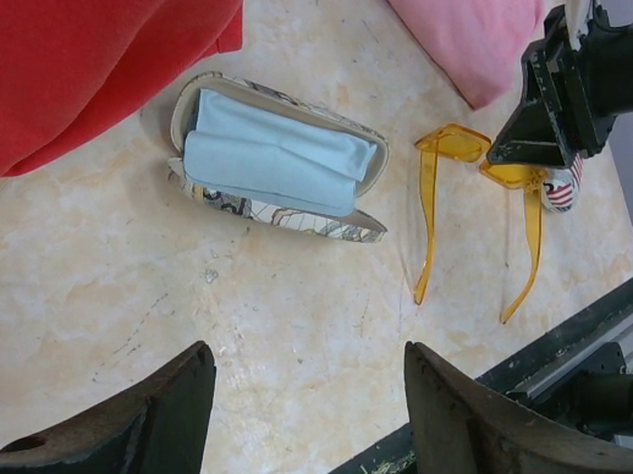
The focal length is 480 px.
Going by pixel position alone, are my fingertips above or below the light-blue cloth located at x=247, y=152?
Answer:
below
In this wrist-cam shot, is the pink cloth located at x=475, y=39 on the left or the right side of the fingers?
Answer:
right
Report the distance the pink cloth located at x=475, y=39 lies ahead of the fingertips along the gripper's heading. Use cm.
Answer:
40.5 cm
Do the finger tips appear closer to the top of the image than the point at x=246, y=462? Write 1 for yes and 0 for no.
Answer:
1
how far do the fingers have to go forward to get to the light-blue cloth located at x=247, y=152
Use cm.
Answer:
20.1 cm
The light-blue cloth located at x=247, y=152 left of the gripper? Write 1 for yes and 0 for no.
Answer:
1
